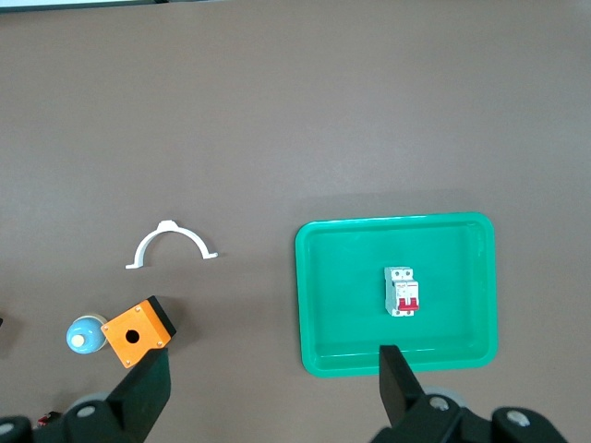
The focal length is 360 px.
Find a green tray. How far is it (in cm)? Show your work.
Pixel: (343, 256)
Edges: (298, 300), (495, 288)
Span in pixels = sqrt((495 - 298)^2 + (300 - 288)^2) = 197 px
True span ≈ 33.7 cm
Depth = focal length * true span / span in pixels = 360 * 33.7 / 197 = 61.6 cm
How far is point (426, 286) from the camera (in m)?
0.622
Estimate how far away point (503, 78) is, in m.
0.610
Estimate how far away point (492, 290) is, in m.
0.605
